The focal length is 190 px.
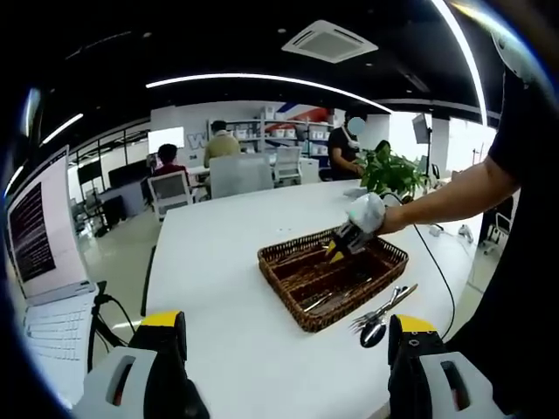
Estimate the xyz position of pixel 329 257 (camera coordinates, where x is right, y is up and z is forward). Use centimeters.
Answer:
(10.6, -8.2, 47.1)

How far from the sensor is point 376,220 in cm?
34.9

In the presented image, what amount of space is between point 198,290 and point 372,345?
15.91 inches

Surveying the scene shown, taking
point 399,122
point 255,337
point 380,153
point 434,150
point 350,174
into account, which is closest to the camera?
point 255,337

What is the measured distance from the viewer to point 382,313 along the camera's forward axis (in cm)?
33.1

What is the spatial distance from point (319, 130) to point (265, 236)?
5294 mm

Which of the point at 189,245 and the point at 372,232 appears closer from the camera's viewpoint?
the point at 372,232

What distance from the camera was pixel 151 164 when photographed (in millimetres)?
3287

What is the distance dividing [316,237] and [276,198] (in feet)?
1.764

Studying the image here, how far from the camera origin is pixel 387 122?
15.014 feet

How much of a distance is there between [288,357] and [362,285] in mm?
245

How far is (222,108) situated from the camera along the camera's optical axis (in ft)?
12.884

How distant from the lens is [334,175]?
5.466ft

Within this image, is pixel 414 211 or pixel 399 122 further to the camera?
pixel 399 122

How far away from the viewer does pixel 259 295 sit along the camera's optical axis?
15.61 inches

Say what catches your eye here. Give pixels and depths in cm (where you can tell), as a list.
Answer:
- laptop (44, 254)
- tray (300, 310): 30.3 cm

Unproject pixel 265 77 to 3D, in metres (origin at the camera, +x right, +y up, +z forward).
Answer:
(-0.487, 2.975, 2.775)

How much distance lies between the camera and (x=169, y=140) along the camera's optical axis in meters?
2.160
